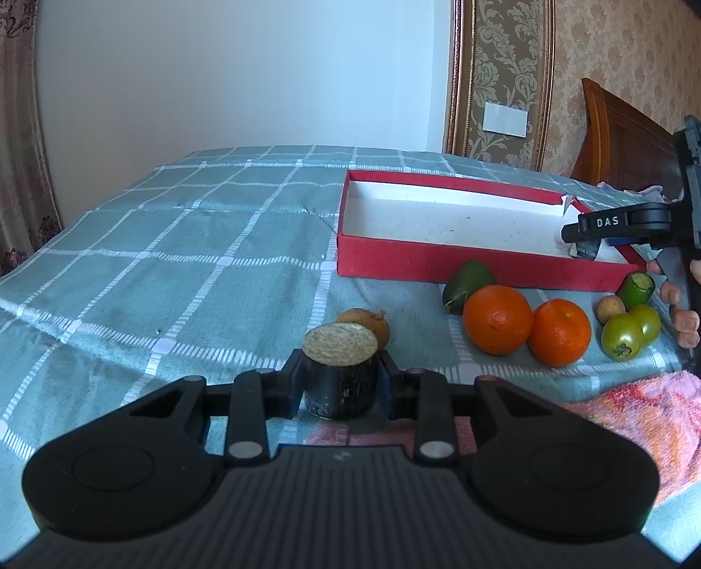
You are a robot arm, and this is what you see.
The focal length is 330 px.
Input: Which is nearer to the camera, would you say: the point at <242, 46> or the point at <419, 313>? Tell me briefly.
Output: Looks like the point at <419, 313>.
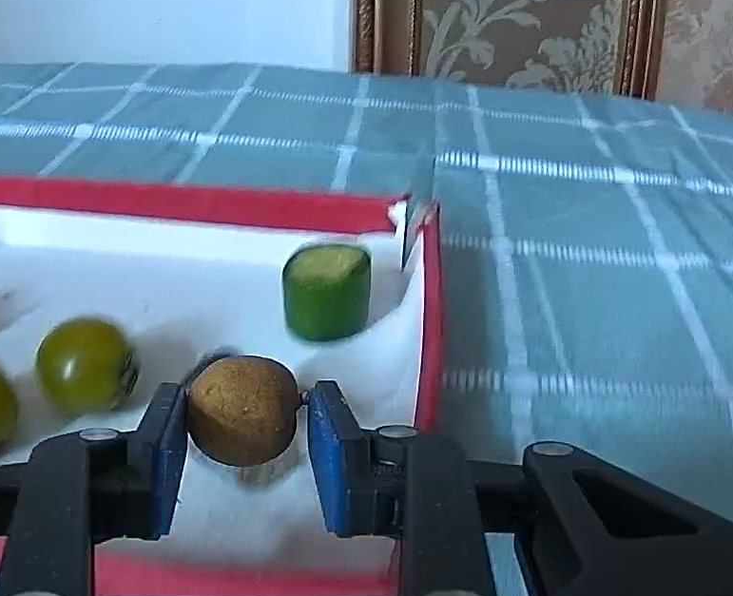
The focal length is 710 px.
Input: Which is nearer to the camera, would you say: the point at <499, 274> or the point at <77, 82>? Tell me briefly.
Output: Looks like the point at <499, 274>.
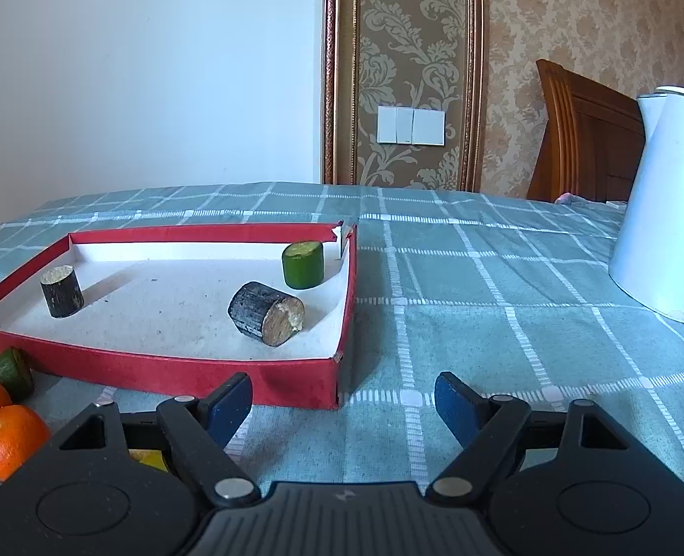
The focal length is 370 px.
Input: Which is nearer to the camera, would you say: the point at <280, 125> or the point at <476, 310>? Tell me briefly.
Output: Looks like the point at <476, 310>.
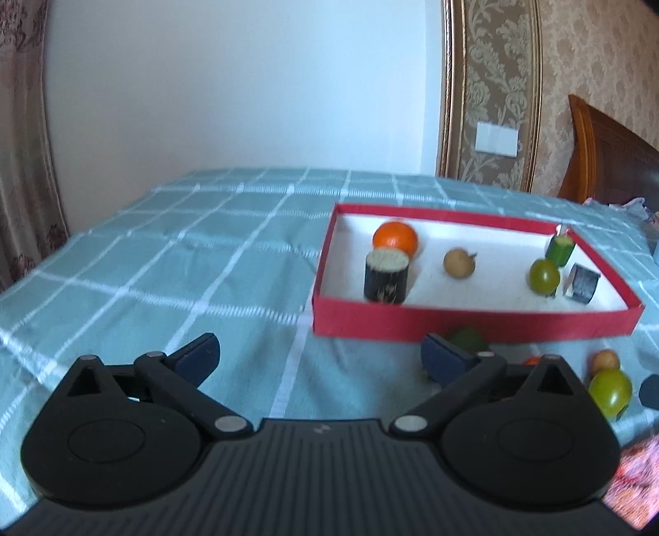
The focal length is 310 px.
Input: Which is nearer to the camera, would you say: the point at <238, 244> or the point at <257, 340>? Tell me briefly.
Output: Looks like the point at <257, 340>.
